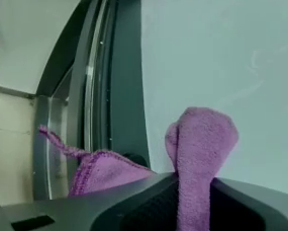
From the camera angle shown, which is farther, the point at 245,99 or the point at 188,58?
the point at 188,58

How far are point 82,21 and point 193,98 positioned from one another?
417 mm

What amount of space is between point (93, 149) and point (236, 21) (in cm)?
20.7

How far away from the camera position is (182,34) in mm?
186

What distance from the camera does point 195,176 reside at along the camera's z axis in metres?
0.10

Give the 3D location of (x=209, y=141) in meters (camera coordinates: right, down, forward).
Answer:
(0.043, 0.018, 0.096)

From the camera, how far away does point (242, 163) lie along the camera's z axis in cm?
11.1

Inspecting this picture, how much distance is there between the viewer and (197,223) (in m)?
0.09

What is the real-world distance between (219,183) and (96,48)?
0.700 ft

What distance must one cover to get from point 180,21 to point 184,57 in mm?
64

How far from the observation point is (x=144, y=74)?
0.23 metres

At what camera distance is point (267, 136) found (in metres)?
0.10

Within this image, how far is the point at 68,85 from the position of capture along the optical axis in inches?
29.12

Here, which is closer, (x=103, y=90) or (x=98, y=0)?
(x=103, y=90)

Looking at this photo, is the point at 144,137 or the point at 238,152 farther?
the point at 144,137

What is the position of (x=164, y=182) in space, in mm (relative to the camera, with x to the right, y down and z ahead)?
(11, 43, 96)

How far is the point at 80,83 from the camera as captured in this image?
202 millimetres
